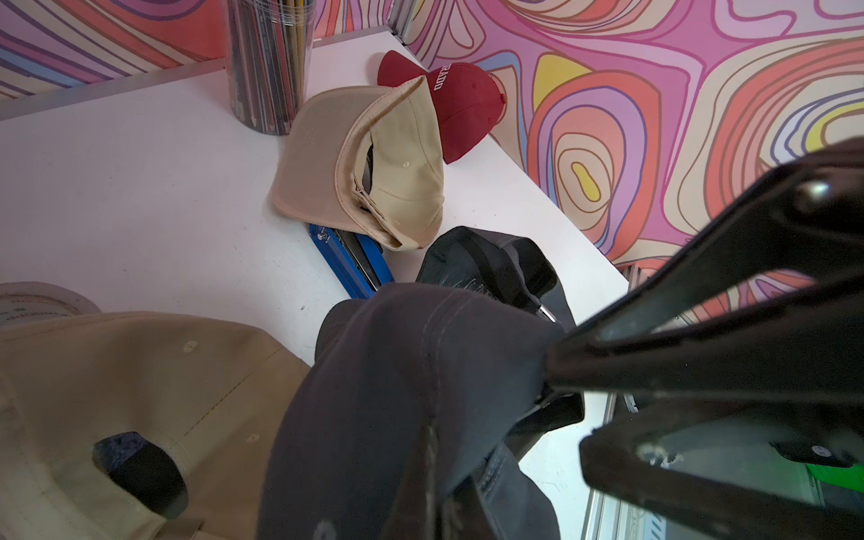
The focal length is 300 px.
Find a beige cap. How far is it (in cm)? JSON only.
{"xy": [352, 119], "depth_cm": 37.0}
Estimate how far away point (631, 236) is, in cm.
65.3
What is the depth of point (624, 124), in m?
0.552
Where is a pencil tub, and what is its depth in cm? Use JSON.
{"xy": [271, 27], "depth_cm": 29.0}
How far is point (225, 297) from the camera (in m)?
0.293
